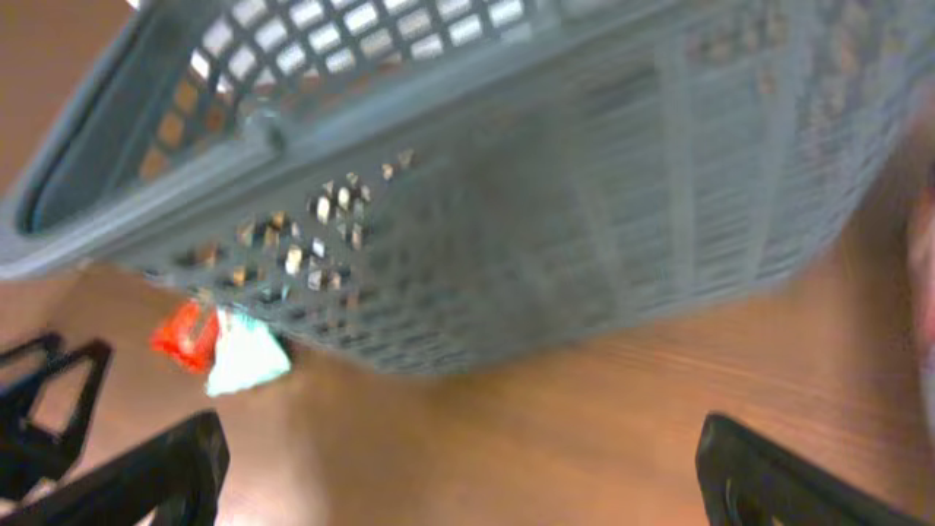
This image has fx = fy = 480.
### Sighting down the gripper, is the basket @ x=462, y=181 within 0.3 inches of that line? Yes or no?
no

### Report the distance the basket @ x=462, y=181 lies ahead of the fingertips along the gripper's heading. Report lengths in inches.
4.4 inches

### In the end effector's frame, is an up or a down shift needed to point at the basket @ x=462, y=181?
up

